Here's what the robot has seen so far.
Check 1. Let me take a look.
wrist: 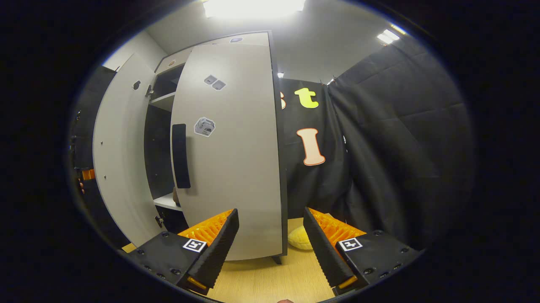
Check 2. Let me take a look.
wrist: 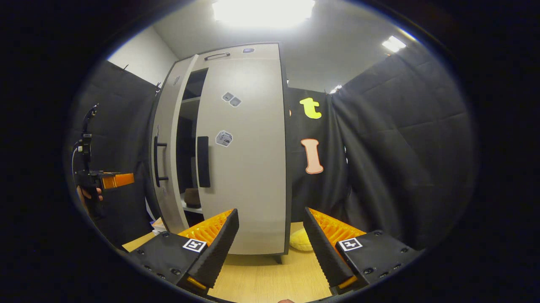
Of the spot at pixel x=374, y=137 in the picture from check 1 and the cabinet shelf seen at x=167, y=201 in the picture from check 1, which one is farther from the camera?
spot at pixel x=374, y=137 in the picture from check 1
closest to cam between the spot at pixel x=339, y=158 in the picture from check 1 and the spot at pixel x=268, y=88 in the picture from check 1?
spot at pixel x=268, y=88 in the picture from check 1
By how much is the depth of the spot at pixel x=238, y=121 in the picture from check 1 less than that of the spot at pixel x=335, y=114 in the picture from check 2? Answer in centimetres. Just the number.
75
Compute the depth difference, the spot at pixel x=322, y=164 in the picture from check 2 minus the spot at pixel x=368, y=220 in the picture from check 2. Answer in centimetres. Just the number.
41
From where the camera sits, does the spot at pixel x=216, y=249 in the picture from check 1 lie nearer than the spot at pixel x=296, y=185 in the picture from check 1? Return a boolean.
true
